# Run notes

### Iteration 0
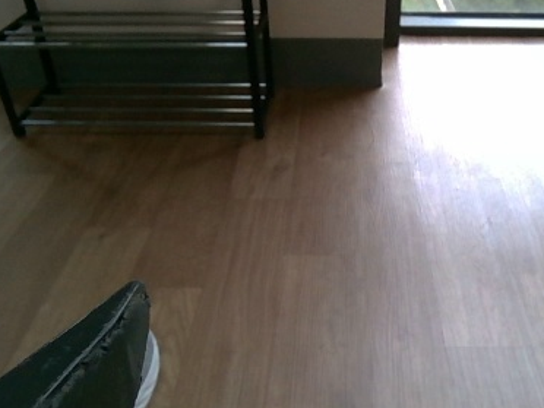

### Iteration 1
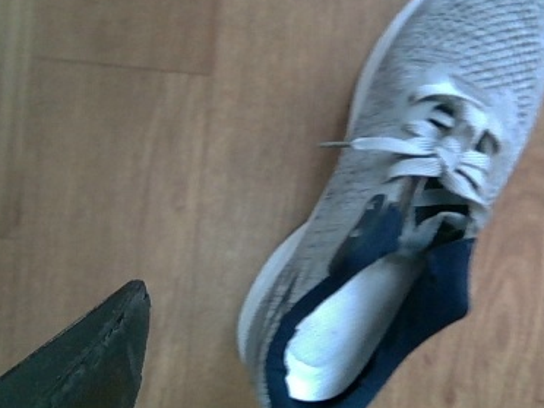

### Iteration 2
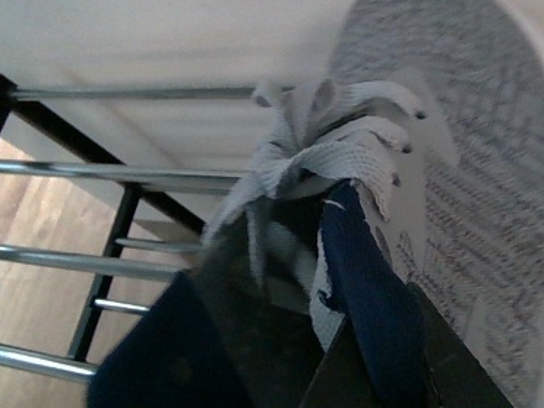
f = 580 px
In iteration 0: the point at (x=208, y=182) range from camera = 102.6 centimeters.
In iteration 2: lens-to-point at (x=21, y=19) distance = 40.7 centimeters.
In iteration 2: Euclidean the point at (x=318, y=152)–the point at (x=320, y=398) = 6.0 centimeters.
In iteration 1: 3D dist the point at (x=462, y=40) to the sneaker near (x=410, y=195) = 8.4 centimeters.
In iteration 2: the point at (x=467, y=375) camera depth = 7.2 centimeters.
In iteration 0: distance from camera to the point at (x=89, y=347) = 8.4 centimeters.
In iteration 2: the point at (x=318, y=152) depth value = 12.0 centimeters.
